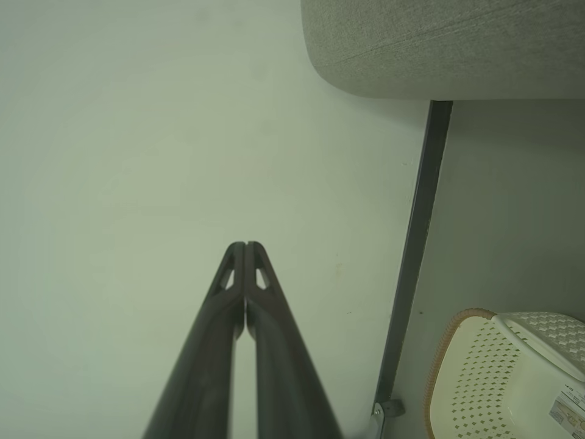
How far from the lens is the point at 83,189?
1.636 feet

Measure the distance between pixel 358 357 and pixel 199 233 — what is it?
1.821 ft

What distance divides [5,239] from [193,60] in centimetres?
46.5

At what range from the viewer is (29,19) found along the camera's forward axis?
395 mm

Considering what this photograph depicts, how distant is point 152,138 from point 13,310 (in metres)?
0.461

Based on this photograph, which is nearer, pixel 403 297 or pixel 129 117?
pixel 129 117

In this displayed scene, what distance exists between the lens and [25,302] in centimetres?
52.8

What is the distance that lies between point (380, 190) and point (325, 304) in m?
0.294

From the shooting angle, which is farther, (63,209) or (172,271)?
(172,271)

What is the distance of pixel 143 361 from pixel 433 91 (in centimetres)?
76.9

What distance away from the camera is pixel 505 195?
1.725 feet

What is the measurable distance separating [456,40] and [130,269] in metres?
0.611

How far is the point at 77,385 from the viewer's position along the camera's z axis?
2.067ft

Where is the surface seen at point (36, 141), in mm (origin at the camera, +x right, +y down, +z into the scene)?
(-419, -130, 449)

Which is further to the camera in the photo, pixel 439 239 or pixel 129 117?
pixel 439 239

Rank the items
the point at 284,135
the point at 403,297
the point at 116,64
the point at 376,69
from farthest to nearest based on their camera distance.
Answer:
1. the point at 403,297
2. the point at 284,135
3. the point at 116,64
4. the point at 376,69

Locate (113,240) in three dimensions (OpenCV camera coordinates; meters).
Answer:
(-0.348, 0.040, 0.545)

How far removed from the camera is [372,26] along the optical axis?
26.7 cm

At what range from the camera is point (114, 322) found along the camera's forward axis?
1.991 feet

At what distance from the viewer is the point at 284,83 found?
0.532 meters

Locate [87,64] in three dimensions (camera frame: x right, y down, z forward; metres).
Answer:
(-0.314, -0.240, 0.438)

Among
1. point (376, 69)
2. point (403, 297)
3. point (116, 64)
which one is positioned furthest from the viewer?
point (403, 297)

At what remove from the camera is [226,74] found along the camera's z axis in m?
0.503
